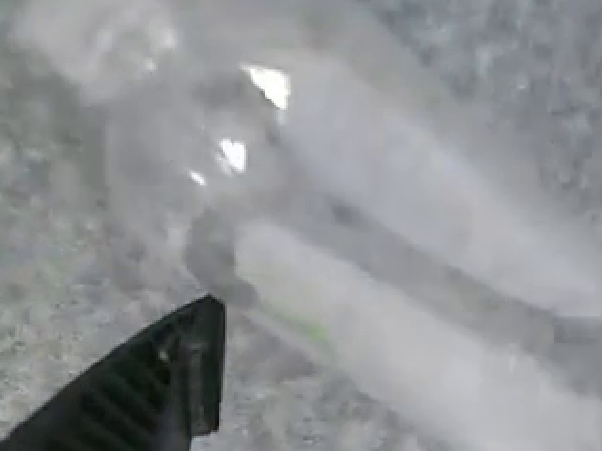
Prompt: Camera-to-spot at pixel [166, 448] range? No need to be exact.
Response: Its depth is about 105 mm.

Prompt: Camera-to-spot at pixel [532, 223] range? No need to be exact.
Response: Its depth is about 160 mm.

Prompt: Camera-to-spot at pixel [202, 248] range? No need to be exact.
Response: Its depth is about 152 mm.

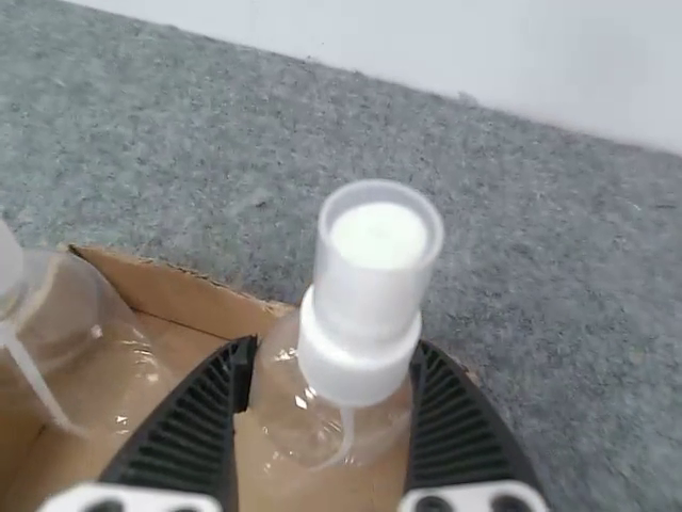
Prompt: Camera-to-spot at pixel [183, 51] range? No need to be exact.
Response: Its depth is about 391 mm.

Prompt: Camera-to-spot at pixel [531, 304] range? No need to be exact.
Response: Its depth is about 309 mm.

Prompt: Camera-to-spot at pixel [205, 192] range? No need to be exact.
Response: Its depth is about 330 mm.

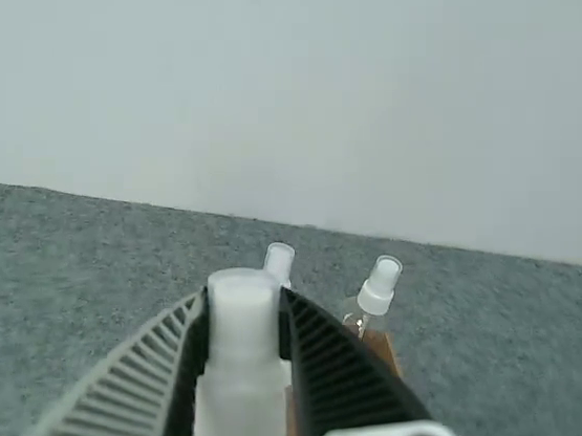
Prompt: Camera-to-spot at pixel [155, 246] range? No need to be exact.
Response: Its depth is about 524 mm.

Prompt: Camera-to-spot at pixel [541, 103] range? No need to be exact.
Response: Its depth is about 557 mm.

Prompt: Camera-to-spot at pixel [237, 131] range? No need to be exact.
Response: Its depth is about 540 mm.

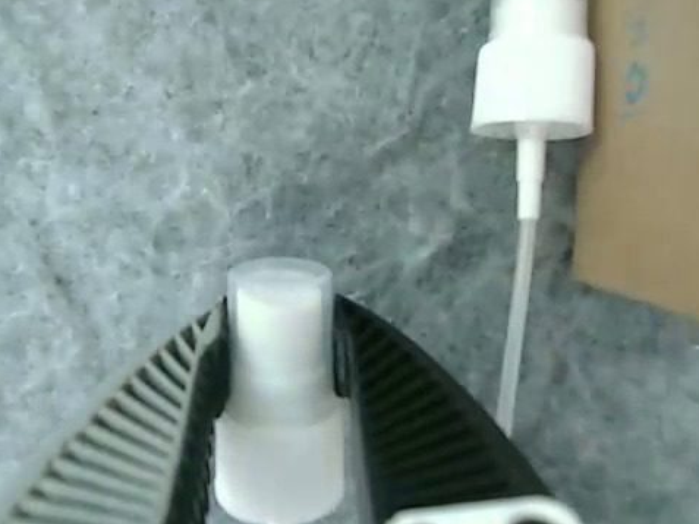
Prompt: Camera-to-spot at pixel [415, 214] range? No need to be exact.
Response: Its depth is about 137 mm.

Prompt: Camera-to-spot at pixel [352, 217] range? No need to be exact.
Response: Its depth is about 136 mm.

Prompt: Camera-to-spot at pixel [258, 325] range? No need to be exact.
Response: Its depth is about 111 mm.

